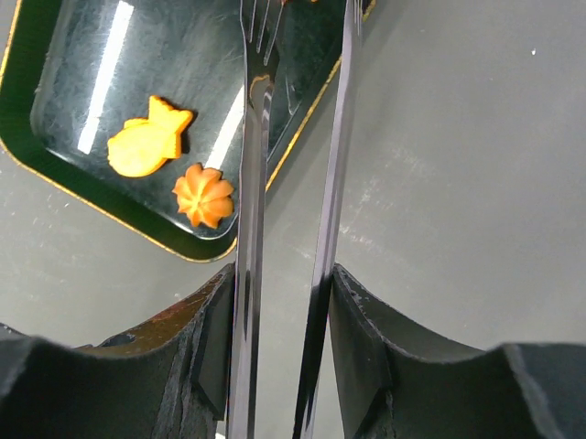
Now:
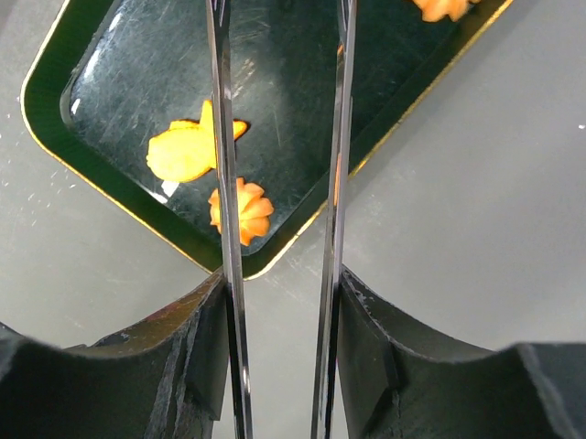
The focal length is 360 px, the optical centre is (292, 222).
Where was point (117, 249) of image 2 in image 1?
[105, 249]
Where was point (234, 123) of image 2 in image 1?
[180, 113]
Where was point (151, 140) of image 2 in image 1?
[109, 141]
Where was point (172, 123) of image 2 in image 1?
[126, 123]
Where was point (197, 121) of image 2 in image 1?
[146, 116]
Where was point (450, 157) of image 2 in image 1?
[393, 111]
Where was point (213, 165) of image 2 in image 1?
[169, 155]
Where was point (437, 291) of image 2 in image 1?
[409, 248]
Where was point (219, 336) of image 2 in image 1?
on the gripper
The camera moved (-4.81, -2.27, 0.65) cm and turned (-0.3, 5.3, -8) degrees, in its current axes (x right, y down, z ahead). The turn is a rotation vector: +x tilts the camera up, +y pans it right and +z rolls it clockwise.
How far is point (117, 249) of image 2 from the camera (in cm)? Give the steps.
Match in image 1: (105, 249)
Lens distortion: small
With the camera's turn undone = (105, 249) rotated by (0.3, -5.3, 8) degrees = (59, 218)
Disparity in x = 59 − 117 = -58 px
Pixels from centre = 59 − 292 = -233 px
Depth = (focal length × move right − pixels from centre × move ahead) ÷ disparity = (360 × (-4.81) − (-233) × 0.65) ÷ (-58) = (-1731.6 − (-151.45)) ÷ (-58) = -1580.15 ÷ (-58) = 27.2 cm
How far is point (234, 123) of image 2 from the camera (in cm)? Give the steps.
Match in image 1: (180, 113)
Lens distortion: small
With the camera's turn undone = (180, 113) rotated by (0.3, -5.3, 8) degrees = (159, 90)
Disparity in x = 159 − 234 = -75 px
Pixels from centre = 159 − 292 = -133 px
Depth = (focal length × move right − pixels from centre × move ahead) ÷ disparity = (360 × (-4.81) − (-133) × 0.65) ÷ (-75) = (-1731.6 − (-86.45)) ÷ (-75) = -1645.15 ÷ (-75) = 21.9 cm
